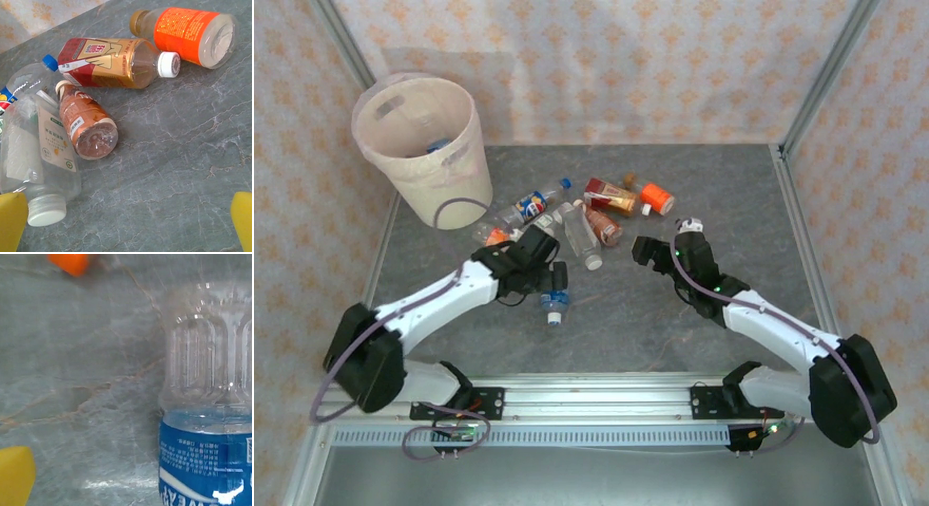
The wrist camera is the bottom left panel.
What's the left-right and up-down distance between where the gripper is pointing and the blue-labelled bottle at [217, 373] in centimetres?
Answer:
2.4 to the right, then 1.0 up
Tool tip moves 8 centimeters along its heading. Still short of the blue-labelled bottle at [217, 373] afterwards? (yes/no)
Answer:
no
